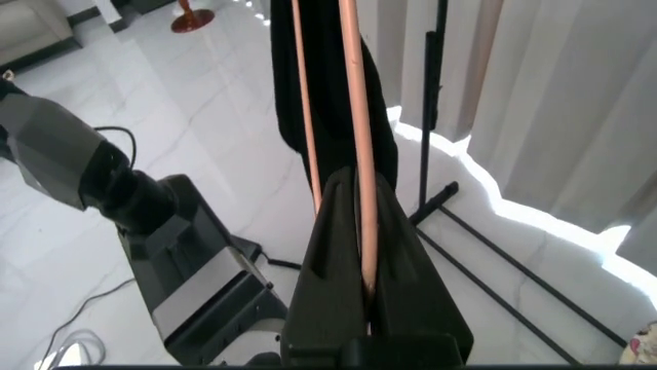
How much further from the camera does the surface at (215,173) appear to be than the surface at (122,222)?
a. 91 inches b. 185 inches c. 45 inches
c.
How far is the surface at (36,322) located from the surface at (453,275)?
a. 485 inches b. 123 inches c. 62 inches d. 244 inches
c.
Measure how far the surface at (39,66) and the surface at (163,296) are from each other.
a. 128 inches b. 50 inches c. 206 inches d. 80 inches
a.
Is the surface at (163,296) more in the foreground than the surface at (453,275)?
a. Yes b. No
a.
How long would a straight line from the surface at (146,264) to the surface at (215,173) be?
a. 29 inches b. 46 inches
b.
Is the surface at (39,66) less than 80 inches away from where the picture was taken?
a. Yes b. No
b.
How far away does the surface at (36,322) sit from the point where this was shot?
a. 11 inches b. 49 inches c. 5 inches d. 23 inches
b.
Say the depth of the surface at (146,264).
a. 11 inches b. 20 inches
b.
